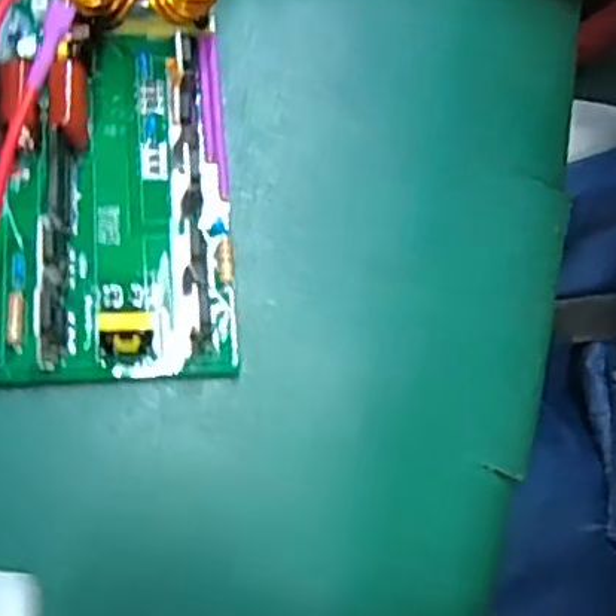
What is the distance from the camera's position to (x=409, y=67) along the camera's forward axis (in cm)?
36.5

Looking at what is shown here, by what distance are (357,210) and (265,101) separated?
59 mm

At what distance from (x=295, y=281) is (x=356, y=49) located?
4.46 inches

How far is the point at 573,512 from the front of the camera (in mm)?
405

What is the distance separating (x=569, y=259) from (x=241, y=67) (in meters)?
0.211

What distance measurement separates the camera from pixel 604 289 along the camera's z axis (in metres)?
0.458

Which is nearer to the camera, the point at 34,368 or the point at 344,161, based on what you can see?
the point at 34,368

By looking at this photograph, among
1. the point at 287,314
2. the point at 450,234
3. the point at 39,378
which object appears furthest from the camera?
the point at 450,234

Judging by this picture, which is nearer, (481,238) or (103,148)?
(103,148)

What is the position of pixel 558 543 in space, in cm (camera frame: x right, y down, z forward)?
(11.3, 10.7, 40.0)

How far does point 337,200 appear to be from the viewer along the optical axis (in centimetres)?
33.9

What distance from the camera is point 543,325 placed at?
1.116 ft

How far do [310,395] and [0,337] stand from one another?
0.114 metres

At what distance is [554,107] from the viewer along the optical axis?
37.2cm

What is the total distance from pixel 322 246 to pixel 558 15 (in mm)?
168

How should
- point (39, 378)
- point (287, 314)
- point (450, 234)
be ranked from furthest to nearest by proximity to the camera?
1. point (450, 234)
2. point (287, 314)
3. point (39, 378)

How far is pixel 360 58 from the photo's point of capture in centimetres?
36.1

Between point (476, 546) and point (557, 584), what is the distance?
0.108 m

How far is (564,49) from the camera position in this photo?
387 mm

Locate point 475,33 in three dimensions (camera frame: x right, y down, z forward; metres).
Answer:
(0.074, -0.123, 0.377)

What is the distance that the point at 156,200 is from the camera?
31.4cm

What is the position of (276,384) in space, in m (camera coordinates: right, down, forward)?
(-0.012, 0.028, 0.305)
